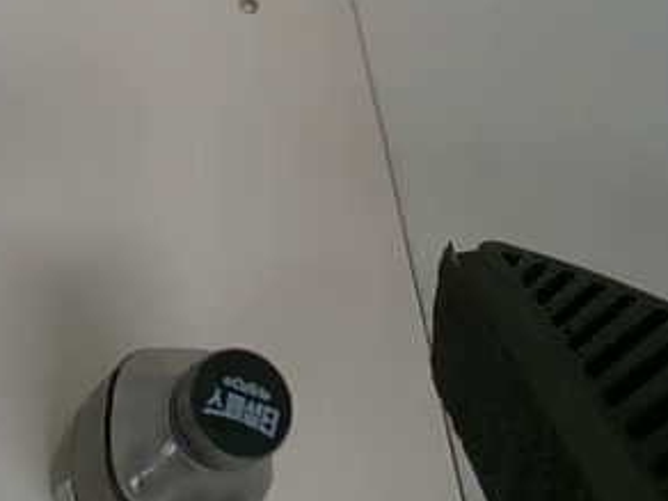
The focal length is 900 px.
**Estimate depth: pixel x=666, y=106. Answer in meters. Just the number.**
0.433

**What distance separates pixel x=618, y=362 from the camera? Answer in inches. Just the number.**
3.6

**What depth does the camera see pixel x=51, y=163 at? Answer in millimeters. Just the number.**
486

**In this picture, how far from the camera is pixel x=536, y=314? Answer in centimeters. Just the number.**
10.0

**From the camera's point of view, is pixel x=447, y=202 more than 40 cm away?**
Yes

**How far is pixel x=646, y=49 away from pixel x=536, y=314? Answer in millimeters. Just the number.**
377

